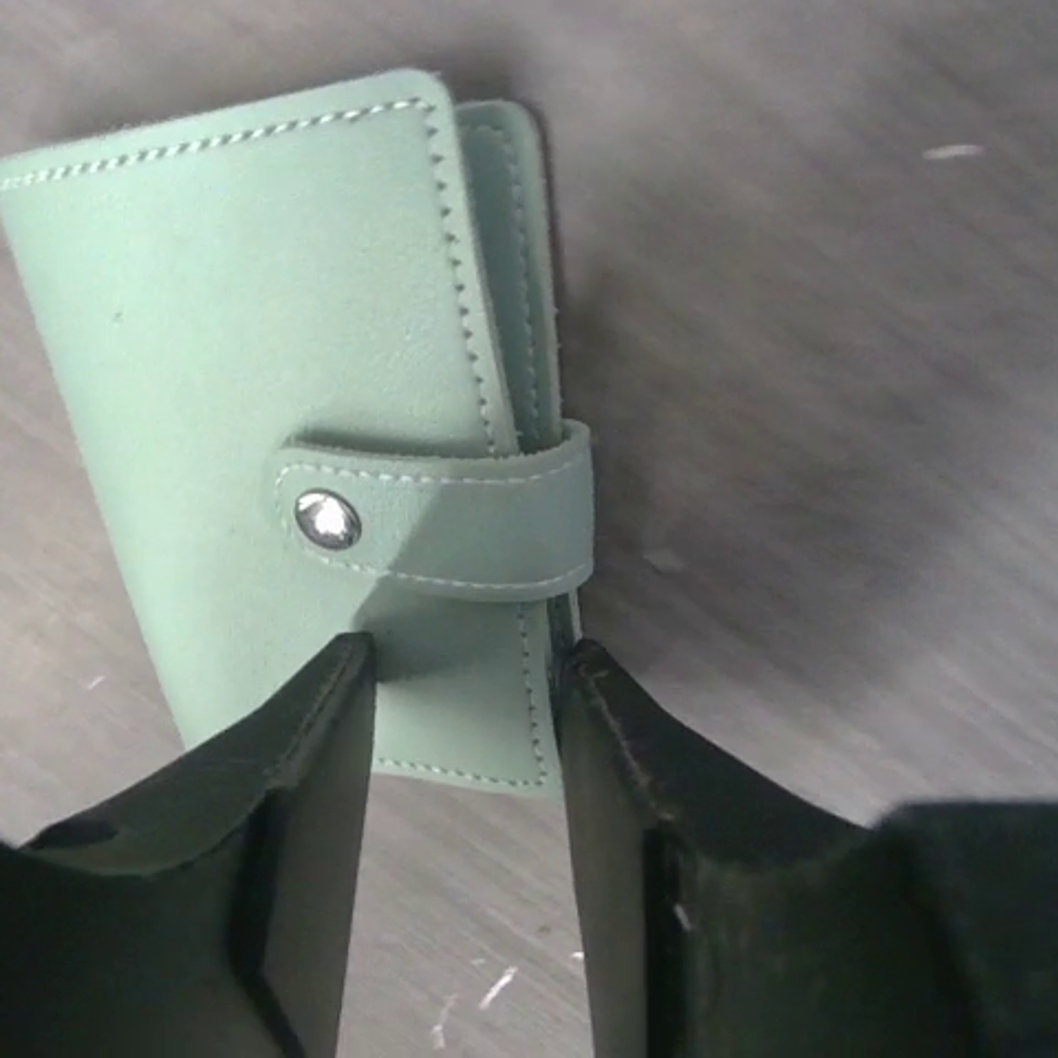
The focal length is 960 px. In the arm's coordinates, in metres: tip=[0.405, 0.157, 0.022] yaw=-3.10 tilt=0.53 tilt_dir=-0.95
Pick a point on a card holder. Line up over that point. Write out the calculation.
Card holder: pixel (283, 252)
Where the gripper would land: (463, 656)
Offset right in the picture: about -0.020 m
Offset up in the picture: about 0.061 m
Picture right, in the arm's axes = (cos(yaw), sin(yaw)) = (cos(-3.10), sin(-3.10)) = (-0.999, -0.042)
Picture up, in the arm's axes = (-sin(yaw), cos(yaw)) = (0.042, -0.999)
Move = offset right * picture right + offset up * picture up = -0.020 * (-0.999, -0.042) + 0.061 * (0.042, -0.999) = (0.023, -0.060) m
New position = tip + move = (0.405, 0.157) + (0.023, -0.060) = (0.428, 0.097) m
Length of the move = sqrt(0.023^2 + (-0.060)^2) = 0.064 m
Already lined up (within 0.02 m)? 0.064 >= 0.02, so no
